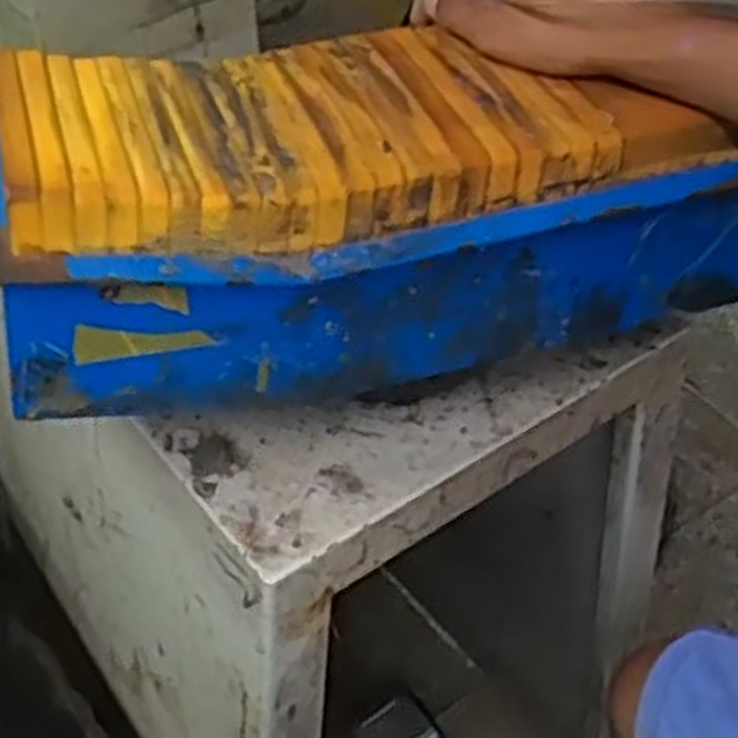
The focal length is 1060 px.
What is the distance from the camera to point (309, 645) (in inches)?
21.63

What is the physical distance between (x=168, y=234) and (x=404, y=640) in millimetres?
859

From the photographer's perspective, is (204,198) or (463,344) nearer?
(204,198)

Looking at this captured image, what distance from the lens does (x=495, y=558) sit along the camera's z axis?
1.034 meters

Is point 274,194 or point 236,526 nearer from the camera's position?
point 274,194

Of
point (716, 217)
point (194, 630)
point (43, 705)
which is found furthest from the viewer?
point (43, 705)

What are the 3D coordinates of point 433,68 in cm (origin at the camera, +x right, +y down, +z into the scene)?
(3.2, -15.1, 53.0)

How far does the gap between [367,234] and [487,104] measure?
0.091 m

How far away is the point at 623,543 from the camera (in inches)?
29.42

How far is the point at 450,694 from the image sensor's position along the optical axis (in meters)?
1.201

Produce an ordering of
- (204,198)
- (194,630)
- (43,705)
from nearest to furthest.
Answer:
1. (204,198)
2. (194,630)
3. (43,705)

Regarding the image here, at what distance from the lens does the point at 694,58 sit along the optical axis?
1.549 ft

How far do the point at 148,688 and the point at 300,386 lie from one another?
332mm

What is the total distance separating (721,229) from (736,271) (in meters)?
0.033

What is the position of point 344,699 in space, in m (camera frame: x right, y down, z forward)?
(-0.027, 0.343, 1.122)

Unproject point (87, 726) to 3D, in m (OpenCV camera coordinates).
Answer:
(-0.211, 0.266, 0.786)

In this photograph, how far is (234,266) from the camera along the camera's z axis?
448mm

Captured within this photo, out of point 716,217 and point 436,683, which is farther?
point 436,683

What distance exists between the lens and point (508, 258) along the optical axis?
49.3 cm

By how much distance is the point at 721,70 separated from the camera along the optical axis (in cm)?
46.8

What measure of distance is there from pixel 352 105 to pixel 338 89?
0.019m

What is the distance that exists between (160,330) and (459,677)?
34.04 inches

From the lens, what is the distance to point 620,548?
0.751 metres
